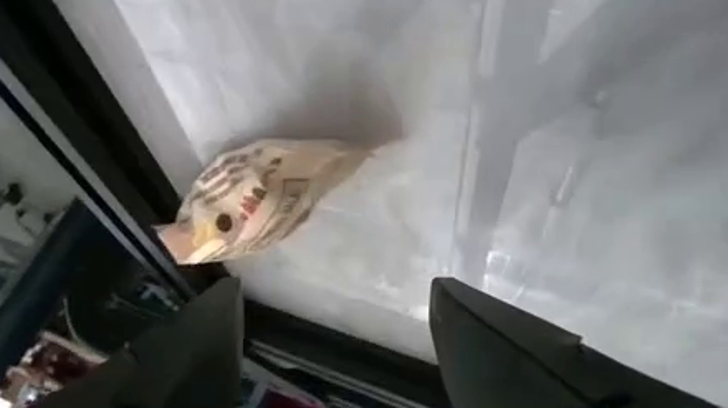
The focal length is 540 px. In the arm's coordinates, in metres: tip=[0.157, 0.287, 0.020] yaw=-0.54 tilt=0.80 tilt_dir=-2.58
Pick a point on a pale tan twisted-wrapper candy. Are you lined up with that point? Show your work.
Pale tan twisted-wrapper candy: at (255, 200)
Where the gripper would land if it went straight down: (398, 189)
Error right in the picture: about -0.025 m
Error up in the picture: about 0.011 m, ignoring height (the point only appears below the landing spot because of the viewpoint)
Picture right, in the arm's axes = (cos(yaw), sin(yaw)) = (cos(-0.54), sin(-0.54)) = (0.858, -0.514)
Picture up, in the arm's axes = (-sin(yaw), cos(yaw)) = (0.514, 0.858)
Move = error right * picture right + error up * picture up = -0.025 * (0.858, -0.514) + 0.011 * (0.514, 0.858) = (-0.016, 0.022) m
New position = tip + move = (0.157, 0.287) + (-0.016, 0.022) = (0.141, 0.309) m
Distance to move = sqrt((-0.016)^2 + 0.022^2) = 0.027 m
Lined up (within 0.02 m)? 0.027 >= 0.02, so no
